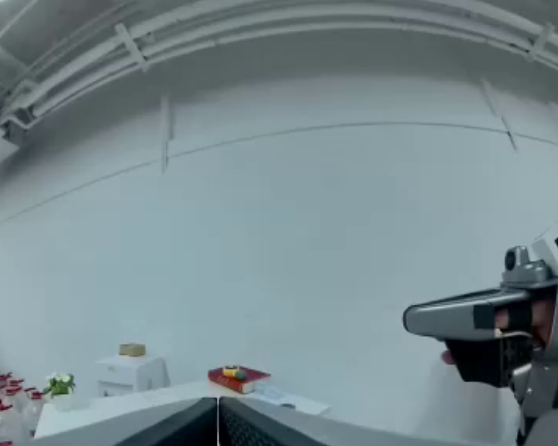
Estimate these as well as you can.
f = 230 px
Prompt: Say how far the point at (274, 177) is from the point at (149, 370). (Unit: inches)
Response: about 53.1 inches

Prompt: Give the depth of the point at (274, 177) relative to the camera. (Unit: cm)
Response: about 148.2 centimeters

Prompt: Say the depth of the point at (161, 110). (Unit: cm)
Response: about 176.5 centimeters

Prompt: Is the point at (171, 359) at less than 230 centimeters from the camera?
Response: yes

